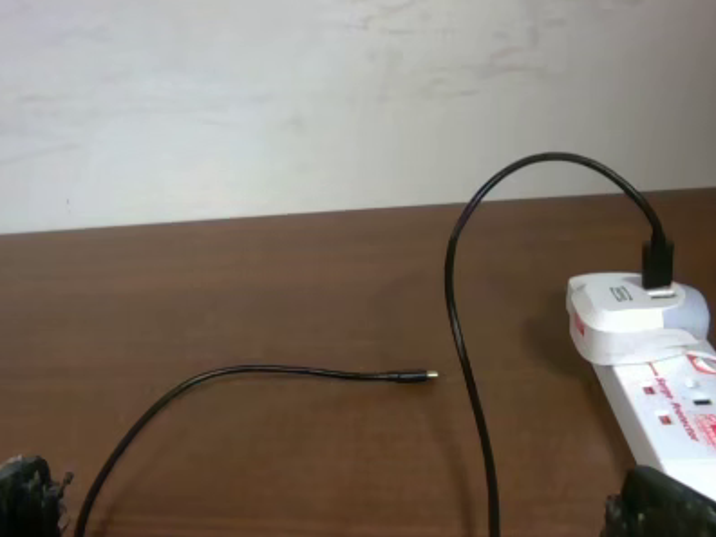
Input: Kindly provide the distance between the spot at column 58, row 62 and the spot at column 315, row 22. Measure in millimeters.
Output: Close to 255 mm.
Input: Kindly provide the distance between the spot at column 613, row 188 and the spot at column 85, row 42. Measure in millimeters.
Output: Close to 544 mm.
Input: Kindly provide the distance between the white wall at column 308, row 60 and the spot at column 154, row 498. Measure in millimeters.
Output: Close to 410 mm.
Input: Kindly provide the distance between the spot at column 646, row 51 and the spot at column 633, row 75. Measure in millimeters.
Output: Close to 22 mm.
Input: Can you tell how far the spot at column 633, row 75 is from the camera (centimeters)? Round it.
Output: I'd estimate 56 cm.
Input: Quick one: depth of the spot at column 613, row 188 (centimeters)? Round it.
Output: Estimated at 61 cm.
